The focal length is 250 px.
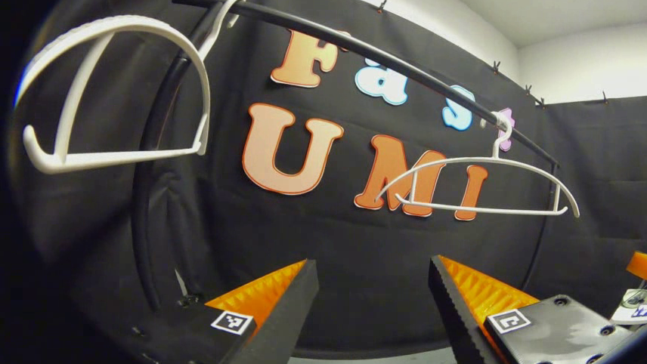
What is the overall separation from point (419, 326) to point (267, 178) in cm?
104.6

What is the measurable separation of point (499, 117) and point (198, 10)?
1.010 metres

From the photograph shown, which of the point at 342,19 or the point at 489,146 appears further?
the point at 489,146

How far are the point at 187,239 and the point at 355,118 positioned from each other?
837mm

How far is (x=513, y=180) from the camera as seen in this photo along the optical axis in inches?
40.27

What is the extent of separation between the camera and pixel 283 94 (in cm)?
81.1

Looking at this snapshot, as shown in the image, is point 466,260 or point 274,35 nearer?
point 274,35

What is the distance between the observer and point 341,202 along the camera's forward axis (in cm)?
86.6

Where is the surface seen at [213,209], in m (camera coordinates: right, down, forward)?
(-0.411, 0.124, 0.830)

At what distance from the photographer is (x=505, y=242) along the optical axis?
3.278ft

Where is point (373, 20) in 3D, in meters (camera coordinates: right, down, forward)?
(0.186, -0.826, 0.844)

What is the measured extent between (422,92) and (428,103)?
2.37 inches

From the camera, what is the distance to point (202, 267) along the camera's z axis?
84.5 cm

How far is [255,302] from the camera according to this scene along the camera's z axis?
10.6 centimetres

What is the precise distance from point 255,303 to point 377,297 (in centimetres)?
96.0

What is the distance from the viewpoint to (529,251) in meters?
1.041

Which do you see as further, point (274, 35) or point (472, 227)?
point (472, 227)

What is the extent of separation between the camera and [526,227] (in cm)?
102.8

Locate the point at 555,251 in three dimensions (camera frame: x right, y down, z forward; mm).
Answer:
(1183, 497, 796)

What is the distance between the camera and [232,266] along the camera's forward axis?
2.797ft

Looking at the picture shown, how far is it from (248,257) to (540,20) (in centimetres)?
308.8
